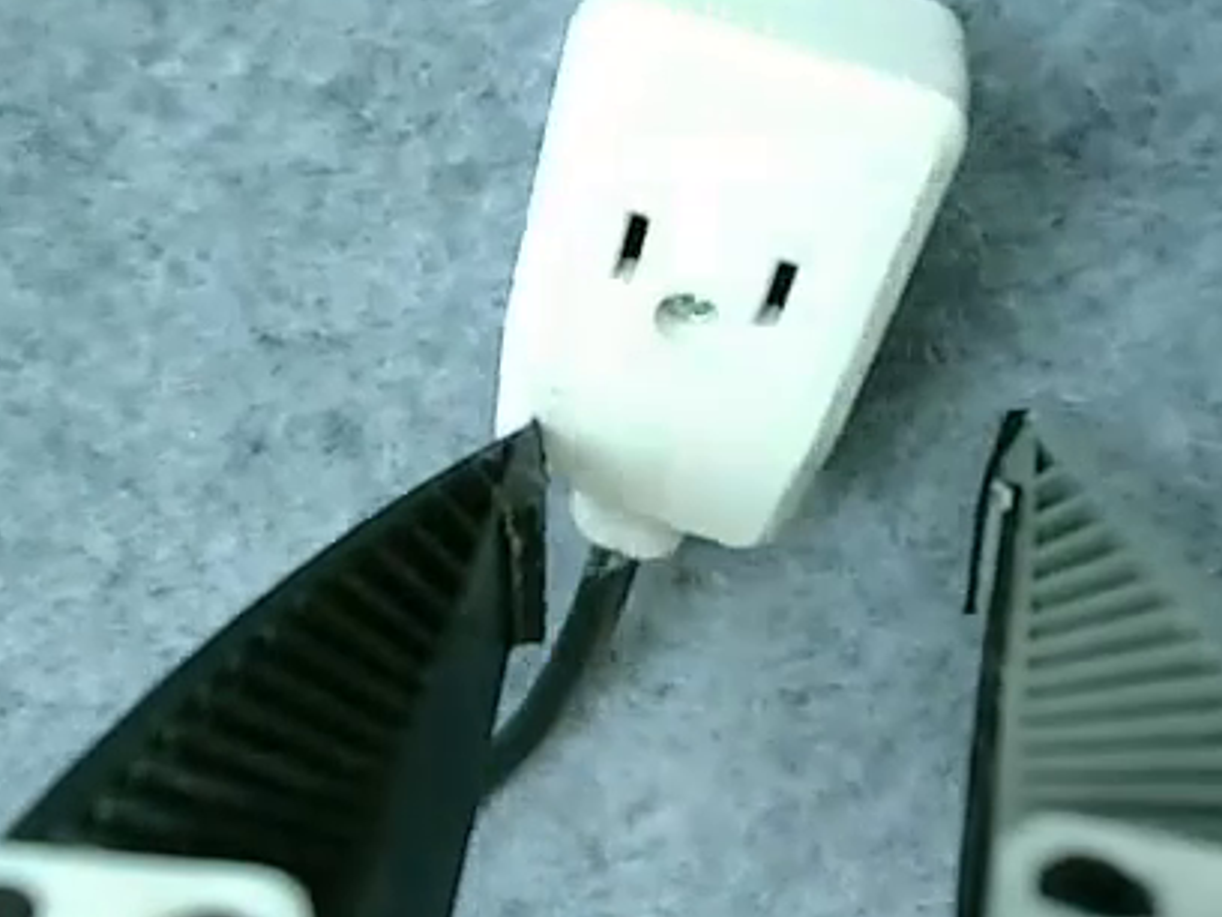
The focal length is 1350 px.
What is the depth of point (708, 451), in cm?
12.4
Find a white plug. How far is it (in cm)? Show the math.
Position in the image: (759, 112)
Opposite edges: (530, 202), (892, 309)
Size in the image = √((892 - 530)² + (309 - 202)²) = 377 px
Physical size ≈ 3.1 cm
Distance = focal length · physical size / size in the image = 1350 · 3.1 / 377 = 11.1 cm
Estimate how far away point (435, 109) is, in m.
0.12
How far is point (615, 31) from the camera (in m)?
0.10
